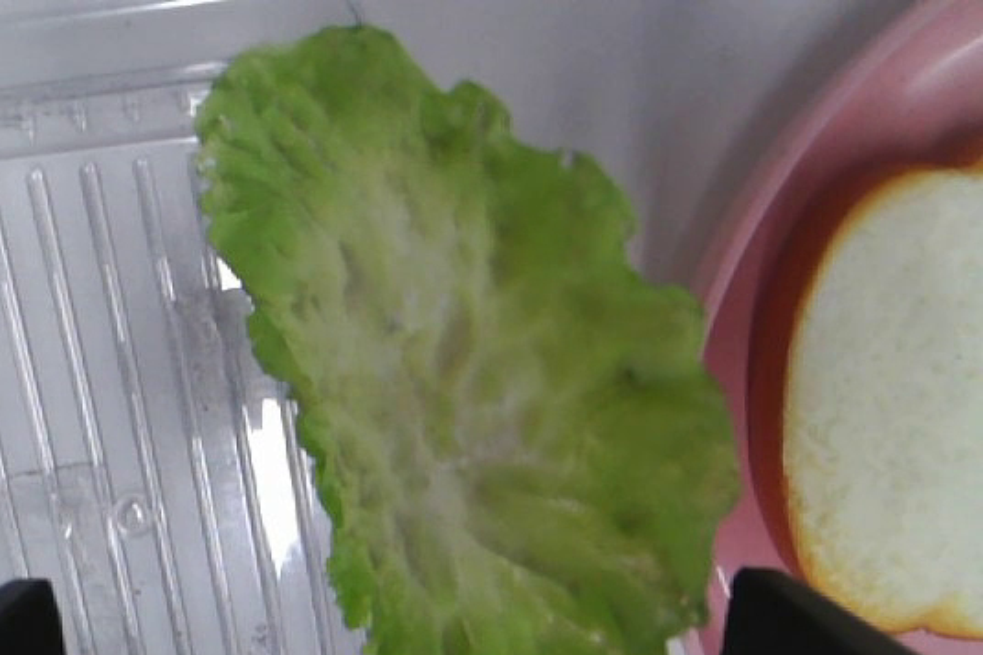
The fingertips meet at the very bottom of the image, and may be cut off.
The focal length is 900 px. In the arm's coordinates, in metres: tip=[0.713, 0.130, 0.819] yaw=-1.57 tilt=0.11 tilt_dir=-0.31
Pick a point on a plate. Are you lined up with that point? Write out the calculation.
Plate: at (903, 101)
Going straight down, the gripper lands at: (381, 527)
Gap right in the picture ≈ 0.100 m
Gap up in the picture ≈ 0.074 m
Picture right, in the arm's axes = (cos(yaw), sin(yaw)) = (cos(-1.57), sin(-1.57)) = (0.001, -1.000)
Picture up, in the arm's axes = (-sin(yaw), cos(yaw)) = (1.000, 0.001)
Move = gap right × picture right + gap up × picture up = 0.100 × (0.001, -1.000) + 0.074 × (1.000, 0.001) = (0.074, -0.100) m
Goal = tip + move = (0.713, 0.130) + (0.074, -0.100) = (0.787, 0.030) m
Length of the move = √(0.074² + (-0.100)²) = 0.124 m
Lined up (within 0.02 m)? 0.124 ≥ 0.02, so no
